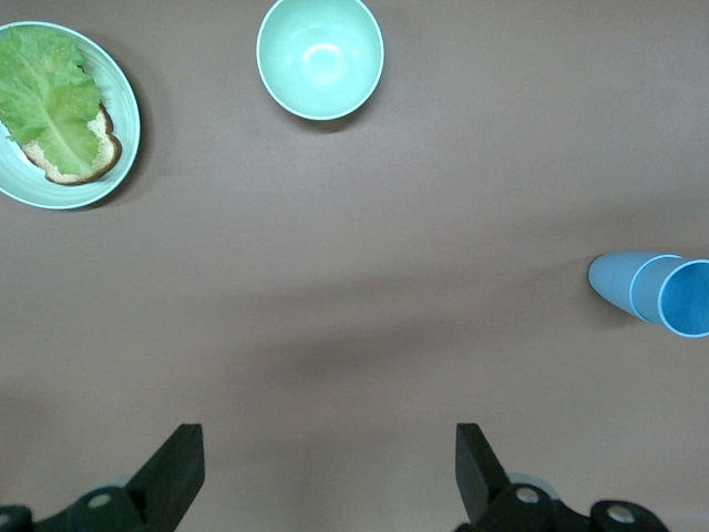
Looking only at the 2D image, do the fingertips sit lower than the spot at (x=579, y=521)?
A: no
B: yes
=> A
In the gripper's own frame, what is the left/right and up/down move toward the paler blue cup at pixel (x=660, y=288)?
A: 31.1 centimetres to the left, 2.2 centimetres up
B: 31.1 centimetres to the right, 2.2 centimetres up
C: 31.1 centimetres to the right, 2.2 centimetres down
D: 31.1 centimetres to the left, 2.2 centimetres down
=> B
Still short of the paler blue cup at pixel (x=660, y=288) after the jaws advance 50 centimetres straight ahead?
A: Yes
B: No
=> B
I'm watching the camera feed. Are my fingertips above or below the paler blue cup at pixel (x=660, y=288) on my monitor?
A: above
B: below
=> B
